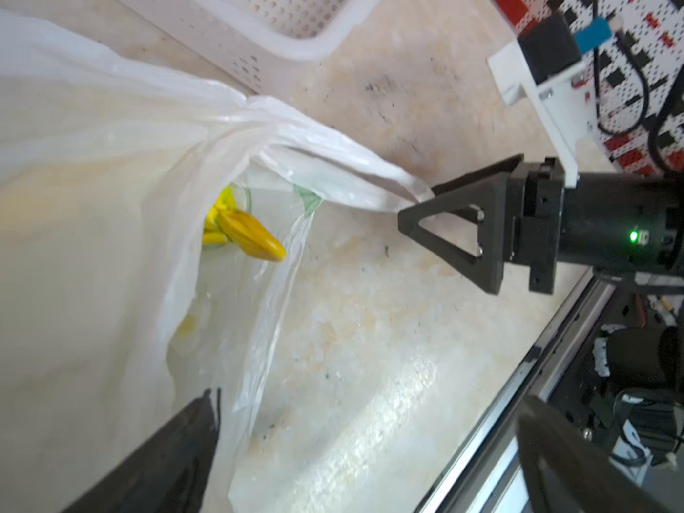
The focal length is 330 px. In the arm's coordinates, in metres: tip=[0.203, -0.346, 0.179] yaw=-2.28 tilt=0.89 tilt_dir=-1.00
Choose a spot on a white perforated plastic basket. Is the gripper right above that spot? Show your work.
White perforated plastic basket: at (262, 4)
Where the gripper would land: (287, 383)
Error right in the picture ≈ -0.055 m
Error up in the picture ≈ 0.333 m
Picture right, in the arm's axes = (cos(yaw), sin(yaw)) = (cos(-2.28), sin(-2.28)) = (-0.651, -0.759)
Picture up, in the arm's axes = (-sin(yaw), cos(yaw)) = (0.759, -0.651)
Move = error right · picture right + error up · picture up = -0.055 · (-0.651, -0.759) + 0.333 · (0.759, -0.651) = (0.289, -0.175) m
Target = tip + move = (0.203, -0.346) + (0.289, -0.175) = (0.492, -0.521) m
Distance to move = √(0.289² + (-0.175)²) = 0.338 m
Lined up (within 0.02 m)? 0.338 ≥ 0.02, so no
